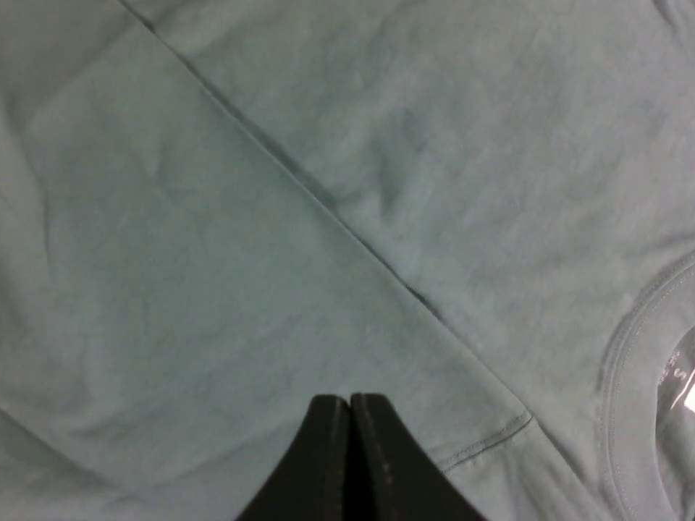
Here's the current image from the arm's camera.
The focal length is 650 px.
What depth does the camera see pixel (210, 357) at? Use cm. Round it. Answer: 28 cm.
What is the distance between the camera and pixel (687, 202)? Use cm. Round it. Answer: 34 cm.
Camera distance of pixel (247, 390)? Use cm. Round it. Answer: 28 cm.
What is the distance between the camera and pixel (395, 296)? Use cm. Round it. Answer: 30 cm.
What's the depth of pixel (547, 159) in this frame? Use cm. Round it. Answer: 32 cm.
